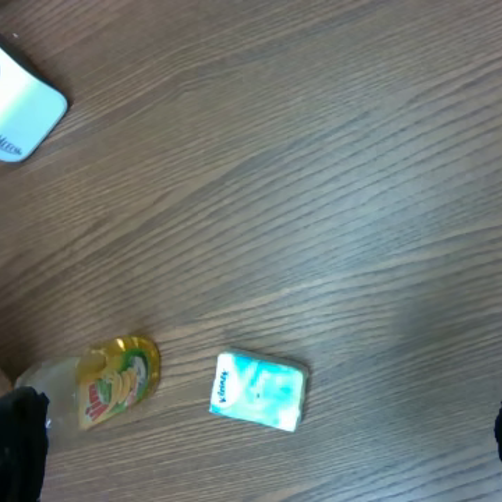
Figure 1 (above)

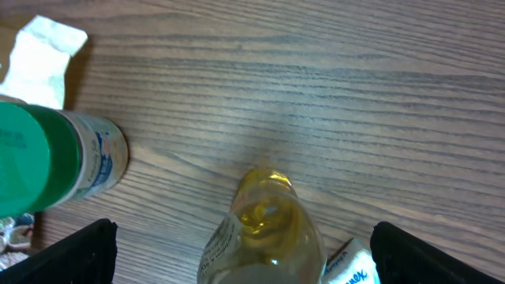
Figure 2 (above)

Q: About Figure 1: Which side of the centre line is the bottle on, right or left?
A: left
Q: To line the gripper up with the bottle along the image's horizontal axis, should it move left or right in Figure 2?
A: left
